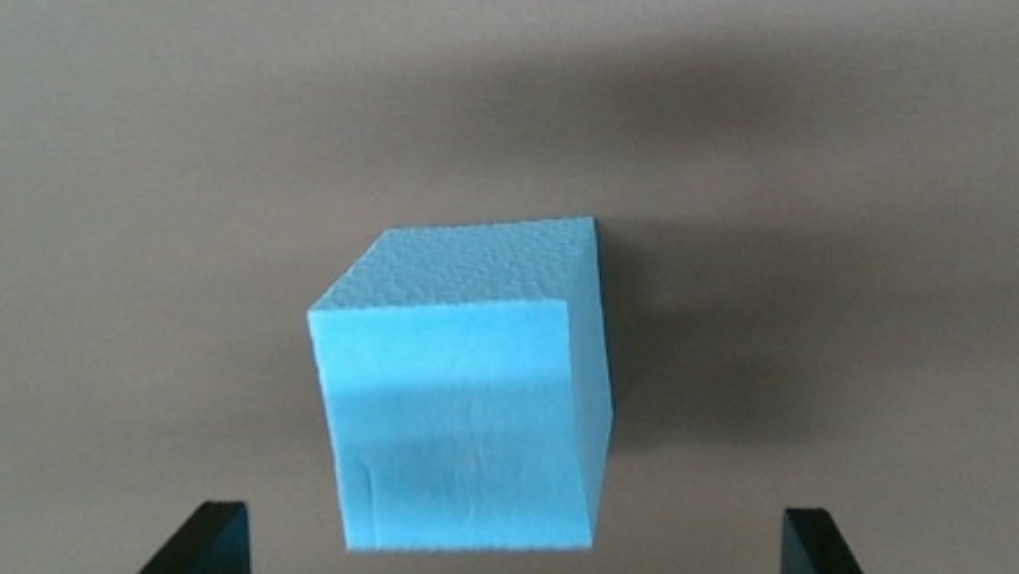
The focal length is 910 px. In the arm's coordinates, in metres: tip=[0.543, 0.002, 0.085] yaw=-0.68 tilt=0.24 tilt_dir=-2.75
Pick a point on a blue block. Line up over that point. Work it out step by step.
Blue block: at (458, 337)
Where the gripper would land: (540, 443)
Offset right in the picture ≈ -0.017 m
Offset up in the picture ≈ 0.024 m
Picture right, in the arm's axes = (cos(yaw), sin(yaw)) = (cos(-0.68), sin(-0.68)) = (0.778, -0.629)
Picture up, in the arm's axes = (-sin(yaw), cos(yaw)) = (0.629, 0.778)
Move = offset right × picture right + offset up × picture up = -0.017 × (0.778, -0.629) + 0.024 × (0.629, 0.778) = (0.002, 0.029) m
Target = tip + move = (0.543, 0.002) + (0.002, 0.029) = (0.545, 0.031) m
Distance to move = √(0.002² + 0.029²) = 0.029 m
Lined up before the move (within 0.02 m)? 0.029 ≥ 0.02, so no
